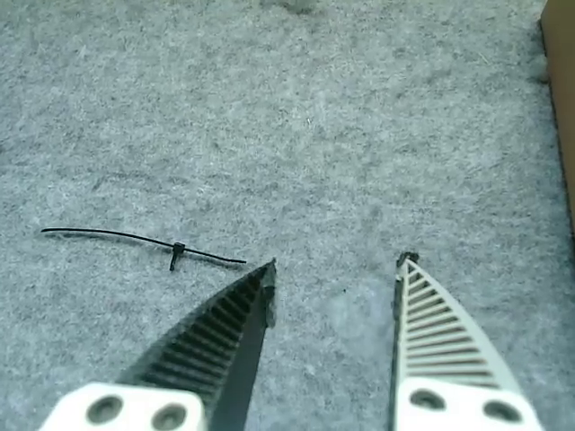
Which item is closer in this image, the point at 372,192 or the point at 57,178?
the point at 372,192

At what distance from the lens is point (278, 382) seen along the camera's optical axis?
0.582ft

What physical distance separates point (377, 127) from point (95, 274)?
0.161 metres

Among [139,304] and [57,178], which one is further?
[57,178]

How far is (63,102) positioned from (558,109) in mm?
265

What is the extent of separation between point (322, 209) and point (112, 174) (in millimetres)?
115

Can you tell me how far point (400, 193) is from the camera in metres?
0.196

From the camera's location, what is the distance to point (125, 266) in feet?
0.665

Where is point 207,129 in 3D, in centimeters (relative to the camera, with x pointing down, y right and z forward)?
(-4.6, -4.3, 22.0)

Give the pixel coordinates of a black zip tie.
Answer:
(179, 248)

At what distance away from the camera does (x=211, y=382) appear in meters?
0.083

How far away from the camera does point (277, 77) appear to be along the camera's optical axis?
225 millimetres

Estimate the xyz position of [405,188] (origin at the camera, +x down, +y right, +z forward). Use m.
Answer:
(-0.013, 0.057, 0.197)

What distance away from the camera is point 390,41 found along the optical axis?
222 mm

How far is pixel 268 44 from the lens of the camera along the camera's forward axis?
0.762 feet

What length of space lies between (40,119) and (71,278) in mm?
99

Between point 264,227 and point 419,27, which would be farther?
point 419,27

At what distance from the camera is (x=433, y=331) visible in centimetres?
9.8
